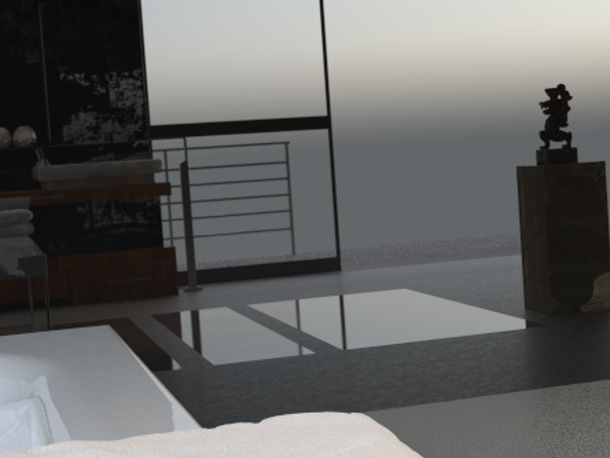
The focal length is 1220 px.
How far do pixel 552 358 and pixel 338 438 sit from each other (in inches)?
131

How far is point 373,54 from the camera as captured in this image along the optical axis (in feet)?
12.4

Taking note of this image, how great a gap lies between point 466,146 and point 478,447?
1.05m

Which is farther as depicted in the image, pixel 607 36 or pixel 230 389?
pixel 607 36

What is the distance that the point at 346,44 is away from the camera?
3.75 metres

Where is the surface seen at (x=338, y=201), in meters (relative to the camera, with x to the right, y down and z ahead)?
(0.11, -0.08, 3.77)

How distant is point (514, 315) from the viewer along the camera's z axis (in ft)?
12.9

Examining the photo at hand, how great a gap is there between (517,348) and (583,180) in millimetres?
595

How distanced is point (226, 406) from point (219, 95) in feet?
3.07

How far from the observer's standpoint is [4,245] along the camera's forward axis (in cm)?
352

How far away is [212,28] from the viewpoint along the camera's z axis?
12.0ft

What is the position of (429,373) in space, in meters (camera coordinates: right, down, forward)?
(0.40, 0.46, 3.86)

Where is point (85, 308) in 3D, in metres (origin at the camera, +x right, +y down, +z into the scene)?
(-0.63, 0.23, 3.58)

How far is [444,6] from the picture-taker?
383cm

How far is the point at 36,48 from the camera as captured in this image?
3.52m

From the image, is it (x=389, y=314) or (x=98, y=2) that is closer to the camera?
(x=98, y=2)

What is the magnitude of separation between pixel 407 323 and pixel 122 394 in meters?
2.24

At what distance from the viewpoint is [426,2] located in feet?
12.5

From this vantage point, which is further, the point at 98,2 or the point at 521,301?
the point at 521,301

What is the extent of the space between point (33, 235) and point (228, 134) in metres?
0.64

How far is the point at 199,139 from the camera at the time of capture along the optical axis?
12.0ft
